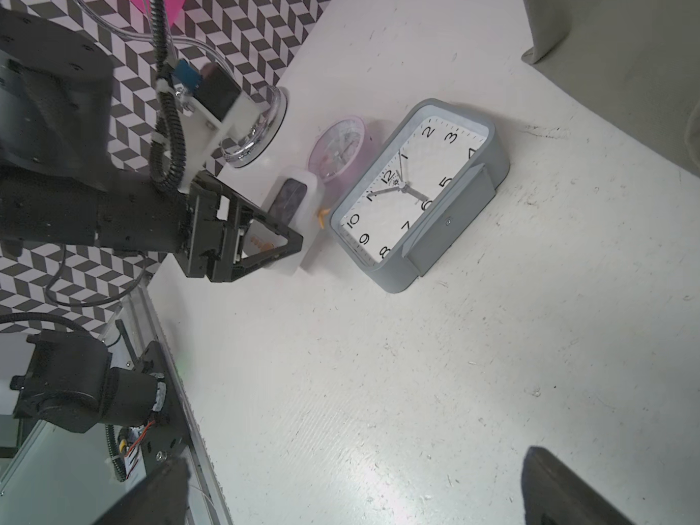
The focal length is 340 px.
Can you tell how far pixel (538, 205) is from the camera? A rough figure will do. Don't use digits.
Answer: Two hundred sixty millimetres.
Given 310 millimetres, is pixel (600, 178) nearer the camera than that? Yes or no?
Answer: Yes.
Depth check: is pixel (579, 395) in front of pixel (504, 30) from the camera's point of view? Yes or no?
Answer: Yes.
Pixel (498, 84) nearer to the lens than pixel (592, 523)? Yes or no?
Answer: No.
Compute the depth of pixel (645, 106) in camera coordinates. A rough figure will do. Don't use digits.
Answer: Two hundred forty-two millimetres.
